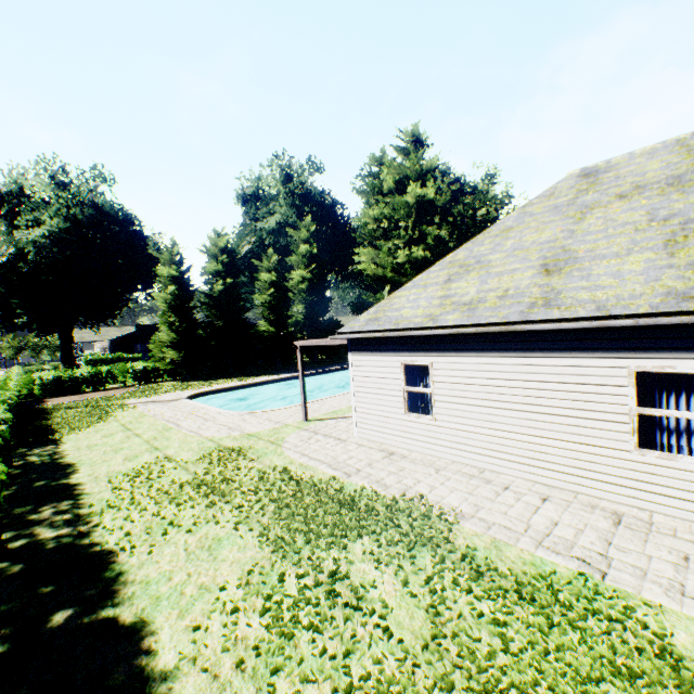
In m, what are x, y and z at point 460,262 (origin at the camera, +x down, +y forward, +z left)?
(-2.47, 10.21, -3.33)

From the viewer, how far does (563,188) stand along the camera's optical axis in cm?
1023

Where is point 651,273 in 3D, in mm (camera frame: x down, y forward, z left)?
(-1303, 6176, -5413)

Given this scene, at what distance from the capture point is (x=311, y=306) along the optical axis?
132 feet

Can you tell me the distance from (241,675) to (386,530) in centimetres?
294

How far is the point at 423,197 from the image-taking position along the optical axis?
36.0 meters

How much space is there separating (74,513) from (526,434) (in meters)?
9.91

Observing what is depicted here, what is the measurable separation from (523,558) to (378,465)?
13.7ft

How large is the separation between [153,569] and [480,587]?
4.91 m

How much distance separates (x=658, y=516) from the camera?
5883 mm

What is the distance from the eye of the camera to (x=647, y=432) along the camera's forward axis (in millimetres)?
6262

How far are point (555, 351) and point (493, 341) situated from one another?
4.09 ft

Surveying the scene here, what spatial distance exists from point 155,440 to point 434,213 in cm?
3372

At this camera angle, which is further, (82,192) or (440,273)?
(82,192)

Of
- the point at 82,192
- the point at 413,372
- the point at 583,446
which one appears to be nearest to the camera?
the point at 583,446

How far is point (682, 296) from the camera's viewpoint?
551 centimetres

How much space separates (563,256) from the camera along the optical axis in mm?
7867

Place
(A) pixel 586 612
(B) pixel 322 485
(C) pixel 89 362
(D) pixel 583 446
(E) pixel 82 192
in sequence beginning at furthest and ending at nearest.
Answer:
(C) pixel 89 362 → (E) pixel 82 192 → (B) pixel 322 485 → (D) pixel 583 446 → (A) pixel 586 612

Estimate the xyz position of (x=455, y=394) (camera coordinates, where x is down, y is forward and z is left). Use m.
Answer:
(1.17, 8.58, -2.69)

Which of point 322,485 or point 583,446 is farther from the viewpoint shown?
point 322,485

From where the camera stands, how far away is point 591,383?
6.50 m

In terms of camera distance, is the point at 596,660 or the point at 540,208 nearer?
the point at 596,660

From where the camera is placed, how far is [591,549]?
5.20 meters
